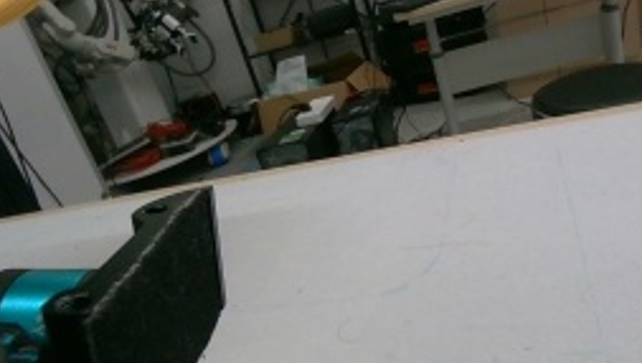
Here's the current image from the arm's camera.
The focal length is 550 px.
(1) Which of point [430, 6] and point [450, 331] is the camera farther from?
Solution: point [430, 6]
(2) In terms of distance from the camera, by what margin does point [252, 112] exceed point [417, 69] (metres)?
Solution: 0.52
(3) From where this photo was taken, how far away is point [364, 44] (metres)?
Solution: 2.97
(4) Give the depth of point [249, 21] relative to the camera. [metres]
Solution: 3.40
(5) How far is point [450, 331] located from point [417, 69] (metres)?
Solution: 2.67
